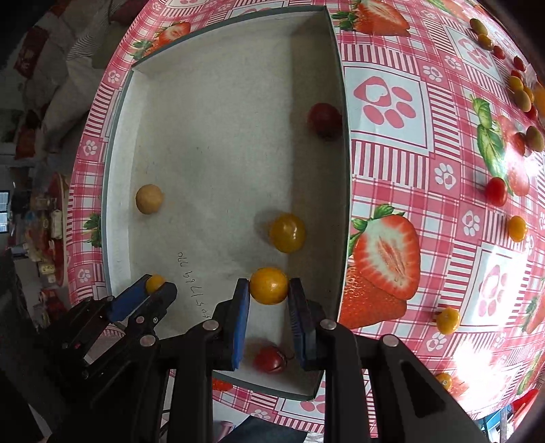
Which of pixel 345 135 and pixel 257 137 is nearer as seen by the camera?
pixel 345 135

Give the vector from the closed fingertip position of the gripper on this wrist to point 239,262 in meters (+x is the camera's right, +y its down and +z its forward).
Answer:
(-0.021, -0.015, 0.020)

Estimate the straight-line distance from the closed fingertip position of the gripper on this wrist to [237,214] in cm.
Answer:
5.7

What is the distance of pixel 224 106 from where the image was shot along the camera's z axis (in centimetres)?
14.6

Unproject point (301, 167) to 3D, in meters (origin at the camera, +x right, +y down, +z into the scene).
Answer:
(0.023, -0.043, 0.132)

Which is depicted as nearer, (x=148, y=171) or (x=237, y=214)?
(x=237, y=214)

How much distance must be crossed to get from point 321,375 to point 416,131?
0.177 metres

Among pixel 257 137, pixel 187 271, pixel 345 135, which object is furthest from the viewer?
pixel 187 271

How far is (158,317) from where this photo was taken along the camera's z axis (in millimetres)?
136

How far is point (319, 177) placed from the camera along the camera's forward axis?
5.07 inches

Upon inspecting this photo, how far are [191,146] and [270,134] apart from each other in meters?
0.068

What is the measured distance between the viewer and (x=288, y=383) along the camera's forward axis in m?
0.123

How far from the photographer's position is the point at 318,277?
132mm

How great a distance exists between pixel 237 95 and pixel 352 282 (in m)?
0.166

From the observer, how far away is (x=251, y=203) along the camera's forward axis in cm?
14.3

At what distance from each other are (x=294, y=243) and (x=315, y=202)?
0.031m

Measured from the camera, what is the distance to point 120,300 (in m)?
0.136

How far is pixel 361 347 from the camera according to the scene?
69 millimetres

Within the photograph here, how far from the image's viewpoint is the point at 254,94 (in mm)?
138

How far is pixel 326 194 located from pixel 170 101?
0.174 metres

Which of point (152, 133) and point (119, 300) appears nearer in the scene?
point (119, 300)

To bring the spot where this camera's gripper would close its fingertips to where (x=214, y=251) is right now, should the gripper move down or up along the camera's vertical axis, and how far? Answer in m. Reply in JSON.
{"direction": "up", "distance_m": 0.022}

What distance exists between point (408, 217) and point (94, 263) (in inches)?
12.64

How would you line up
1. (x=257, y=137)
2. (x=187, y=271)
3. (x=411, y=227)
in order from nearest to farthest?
(x=411, y=227), (x=257, y=137), (x=187, y=271)

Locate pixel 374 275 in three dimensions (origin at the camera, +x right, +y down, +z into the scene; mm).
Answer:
(72, 29, 126)

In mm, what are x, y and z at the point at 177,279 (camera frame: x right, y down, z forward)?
(-78, 41, 169)

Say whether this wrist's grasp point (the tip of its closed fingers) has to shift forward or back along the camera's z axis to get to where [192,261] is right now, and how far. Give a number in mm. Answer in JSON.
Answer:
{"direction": "forward", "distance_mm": 33}
